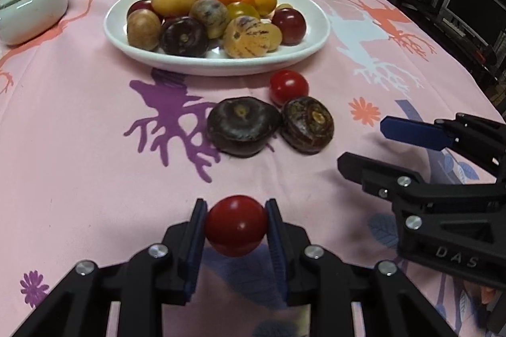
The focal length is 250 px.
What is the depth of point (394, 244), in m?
0.133
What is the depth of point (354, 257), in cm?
12.9
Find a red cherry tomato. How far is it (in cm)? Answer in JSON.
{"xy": [236, 225], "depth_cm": 10.4}
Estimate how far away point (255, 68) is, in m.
0.187
